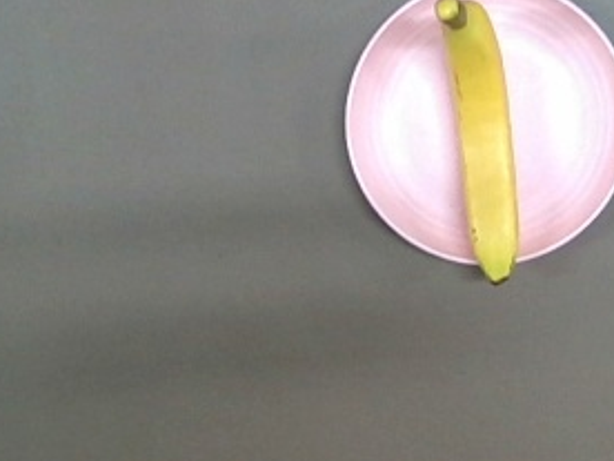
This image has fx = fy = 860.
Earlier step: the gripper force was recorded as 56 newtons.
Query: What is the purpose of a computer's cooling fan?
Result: A cooling fan moves air to carry heat away from the computer's components.
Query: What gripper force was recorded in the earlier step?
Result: 56 newtons
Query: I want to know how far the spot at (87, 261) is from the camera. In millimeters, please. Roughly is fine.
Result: ~663 mm
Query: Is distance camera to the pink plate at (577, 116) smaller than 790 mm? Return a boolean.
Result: true
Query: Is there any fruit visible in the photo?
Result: Yes, there is fruit in view.
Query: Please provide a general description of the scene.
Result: A yellow banana lies across a round pink plate, with one tip extending past the rim. The plate is in the upper right of the view and is partly cut off by the edge of the photo. The rest of the plain grey surface is bare.
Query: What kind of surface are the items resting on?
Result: A plain grey surface
